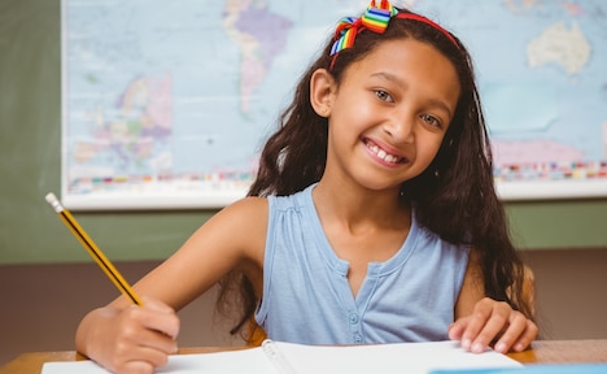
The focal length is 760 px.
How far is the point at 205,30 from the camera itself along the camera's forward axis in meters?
2.05

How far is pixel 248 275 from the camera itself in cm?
128

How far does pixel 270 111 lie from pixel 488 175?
0.88 metres

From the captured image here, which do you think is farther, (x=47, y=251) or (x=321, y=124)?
(x=47, y=251)

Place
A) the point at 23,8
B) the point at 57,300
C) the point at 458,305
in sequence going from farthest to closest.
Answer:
the point at 57,300 > the point at 23,8 > the point at 458,305

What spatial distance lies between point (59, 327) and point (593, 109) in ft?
5.67

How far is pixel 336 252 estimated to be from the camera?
120 cm

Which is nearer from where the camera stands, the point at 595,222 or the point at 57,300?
the point at 595,222

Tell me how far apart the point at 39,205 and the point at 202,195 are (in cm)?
42

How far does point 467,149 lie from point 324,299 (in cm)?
36

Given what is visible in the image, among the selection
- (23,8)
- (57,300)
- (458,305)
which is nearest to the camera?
(458,305)

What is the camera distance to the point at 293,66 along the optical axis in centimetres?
205

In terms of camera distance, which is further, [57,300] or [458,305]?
[57,300]

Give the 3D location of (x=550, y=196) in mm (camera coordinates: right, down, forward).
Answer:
(658, 26, 2014)

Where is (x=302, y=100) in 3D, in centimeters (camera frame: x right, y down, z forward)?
(0, -16, 139)

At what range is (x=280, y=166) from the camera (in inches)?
55.7

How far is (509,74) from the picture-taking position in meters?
2.05

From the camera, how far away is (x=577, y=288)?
2.44 metres

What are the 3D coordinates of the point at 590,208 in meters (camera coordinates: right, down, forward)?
(0.77, 0.06, 2.03)

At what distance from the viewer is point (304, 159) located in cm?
138

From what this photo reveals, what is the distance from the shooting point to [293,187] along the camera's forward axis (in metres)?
1.39

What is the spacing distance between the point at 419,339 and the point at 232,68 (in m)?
1.13

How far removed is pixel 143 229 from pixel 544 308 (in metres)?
1.28
